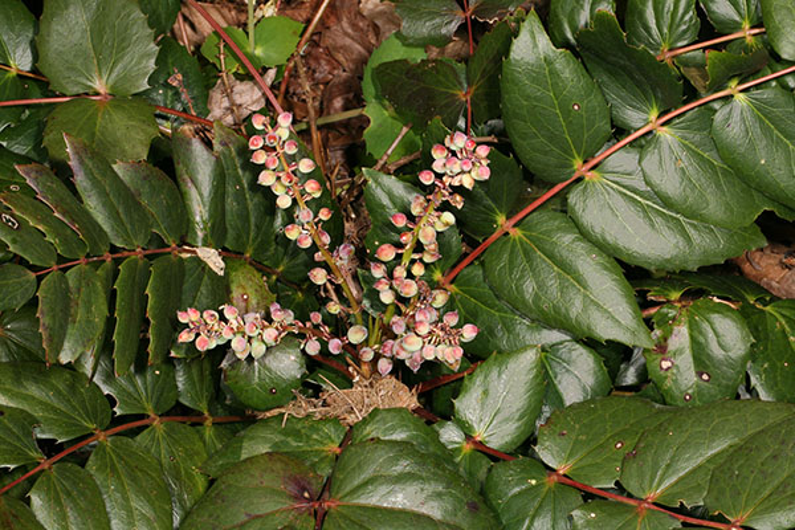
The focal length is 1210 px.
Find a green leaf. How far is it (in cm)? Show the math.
Pixel: (648, 221)
Opposite edges: (571, 191), (762, 245)
Span in pixels = sqrt((762 - 571)**2 + (245 - 191)**2) = 198 px
True span ~ 6.9 cm
Depth = focal length * true span / span in pixels = 1210 * 6.9 / 198 = 42.2 cm
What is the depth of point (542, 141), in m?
0.418
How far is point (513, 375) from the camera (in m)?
0.415
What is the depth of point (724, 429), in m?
0.386
